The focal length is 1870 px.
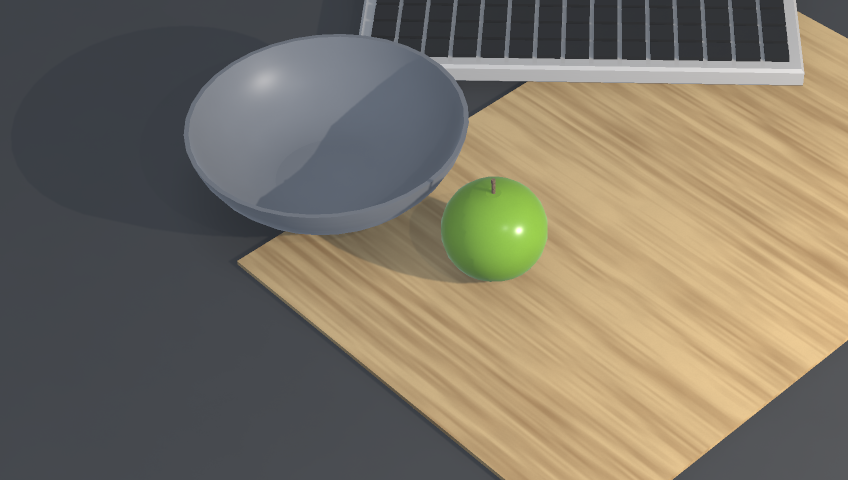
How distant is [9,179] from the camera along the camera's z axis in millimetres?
1216

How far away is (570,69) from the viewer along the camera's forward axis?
125.1cm

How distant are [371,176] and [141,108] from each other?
17.9 cm

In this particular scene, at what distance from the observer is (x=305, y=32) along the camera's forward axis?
4.323 feet

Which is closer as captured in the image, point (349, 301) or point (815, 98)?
point (349, 301)

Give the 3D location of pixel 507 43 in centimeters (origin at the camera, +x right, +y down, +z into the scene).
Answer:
(5.7, -13.4, 127.2)

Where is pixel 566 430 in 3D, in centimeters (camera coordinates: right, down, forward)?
(7.9, 10.6, 103.8)

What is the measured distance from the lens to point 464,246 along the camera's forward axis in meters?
1.092

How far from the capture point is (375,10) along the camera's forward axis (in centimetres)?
130.0

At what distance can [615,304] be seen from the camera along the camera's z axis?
1107 mm

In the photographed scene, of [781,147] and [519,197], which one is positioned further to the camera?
[781,147]

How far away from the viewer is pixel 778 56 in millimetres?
1245

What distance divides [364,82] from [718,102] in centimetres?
23.5

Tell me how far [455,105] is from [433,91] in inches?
1.11

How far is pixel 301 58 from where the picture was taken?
1.229 m

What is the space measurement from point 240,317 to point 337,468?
133mm

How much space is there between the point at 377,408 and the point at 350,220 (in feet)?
0.387

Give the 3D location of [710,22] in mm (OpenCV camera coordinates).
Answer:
(196, -148, 1274)

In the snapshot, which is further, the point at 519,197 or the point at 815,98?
the point at 815,98

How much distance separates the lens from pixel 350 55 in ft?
4.034

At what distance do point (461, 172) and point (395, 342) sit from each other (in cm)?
15.4
